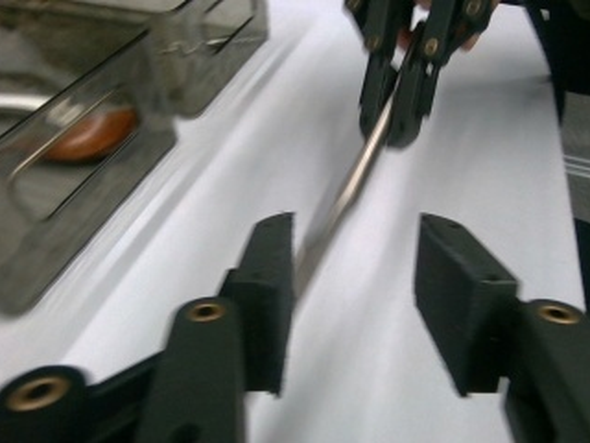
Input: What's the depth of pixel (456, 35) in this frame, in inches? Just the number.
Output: 7.0
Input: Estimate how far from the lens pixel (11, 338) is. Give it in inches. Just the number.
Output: 7.6
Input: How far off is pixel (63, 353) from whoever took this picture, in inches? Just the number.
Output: 7.4
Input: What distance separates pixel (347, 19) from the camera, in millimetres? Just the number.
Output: 399
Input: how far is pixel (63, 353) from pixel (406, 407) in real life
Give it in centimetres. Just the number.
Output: 15.5
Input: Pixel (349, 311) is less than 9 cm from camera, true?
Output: no
